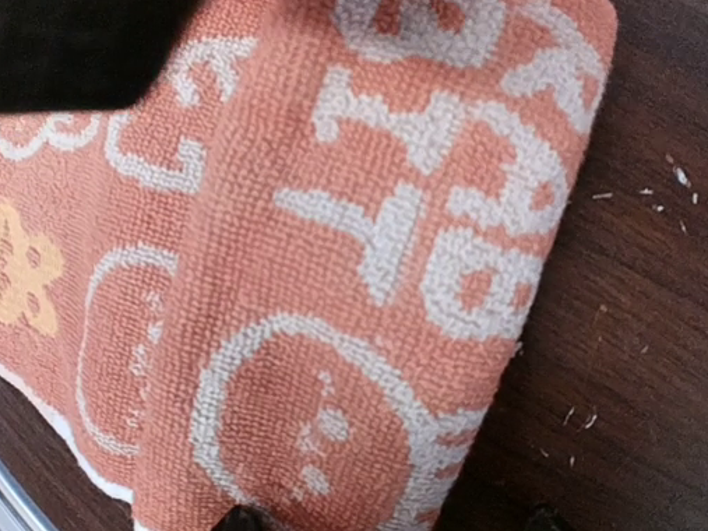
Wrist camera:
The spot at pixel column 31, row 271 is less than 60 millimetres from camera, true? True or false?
false
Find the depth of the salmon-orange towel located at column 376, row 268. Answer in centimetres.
I'd estimate 7.1 centimetres.
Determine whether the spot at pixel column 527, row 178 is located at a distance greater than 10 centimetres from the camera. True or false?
false
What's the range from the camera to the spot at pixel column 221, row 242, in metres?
The depth is 0.078 metres.
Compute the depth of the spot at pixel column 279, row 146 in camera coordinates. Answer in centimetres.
The camera is 7.3 centimetres from the spot at pixel column 279, row 146.
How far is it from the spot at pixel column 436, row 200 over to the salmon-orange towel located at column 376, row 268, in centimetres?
It comes to 1.4 centimetres.
